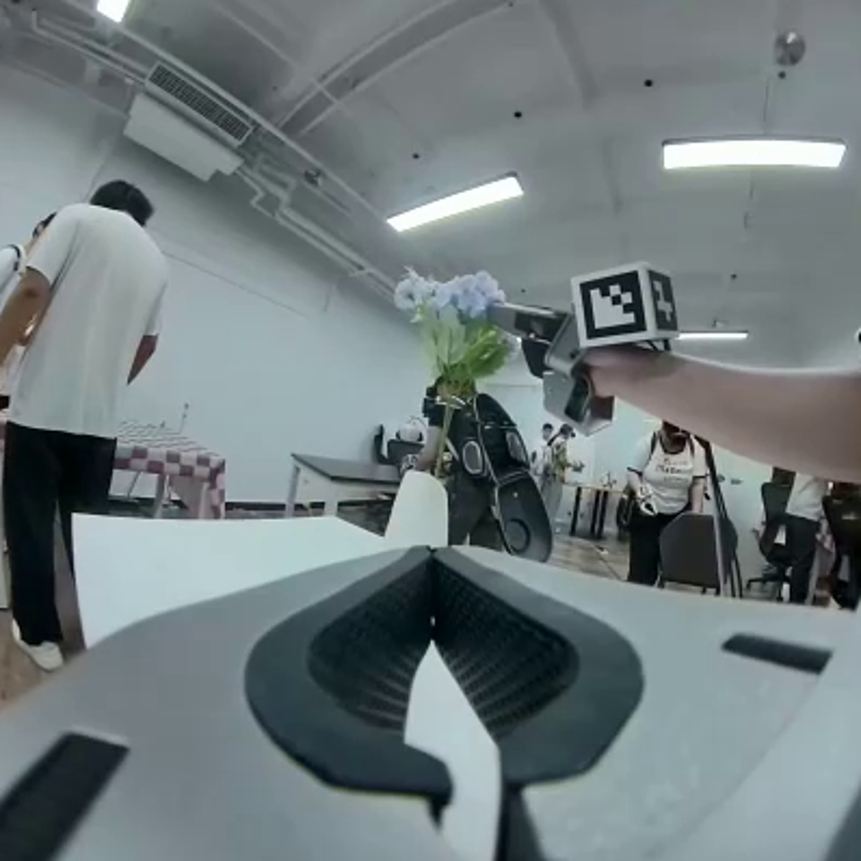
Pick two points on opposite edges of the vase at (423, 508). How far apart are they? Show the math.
Actual size ≈ 5.9 cm
Opposite edges: (392, 508), (446, 508)
Size in pixels = 446 − 392 = 54 px
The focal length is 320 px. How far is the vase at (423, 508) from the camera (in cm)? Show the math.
Distance = focal length × actual size ÷ size in pixels = 320 × 5.9 ÷ 54 = 35.0 cm
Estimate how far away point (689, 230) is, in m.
2.817
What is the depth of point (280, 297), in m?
3.119
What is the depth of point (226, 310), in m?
2.679
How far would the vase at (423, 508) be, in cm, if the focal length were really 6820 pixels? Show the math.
Distance = focal length × actual size ÷ size in pixels = 6820 × 5.9 ÷ 54 = 745.1 cm
